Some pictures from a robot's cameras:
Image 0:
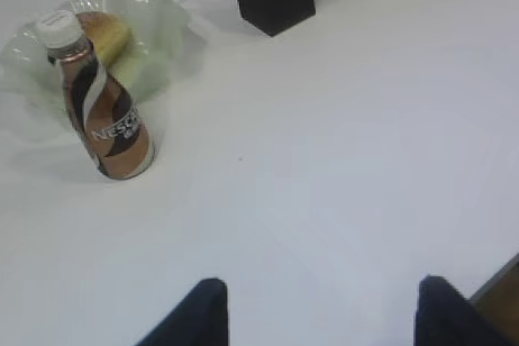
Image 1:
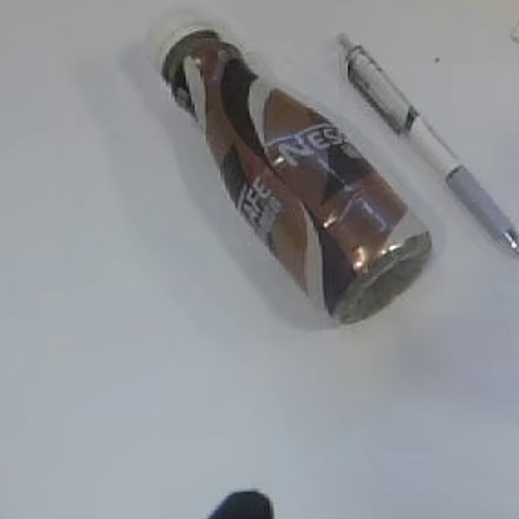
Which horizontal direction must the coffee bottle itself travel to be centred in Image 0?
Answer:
right
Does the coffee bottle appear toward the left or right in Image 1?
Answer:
right
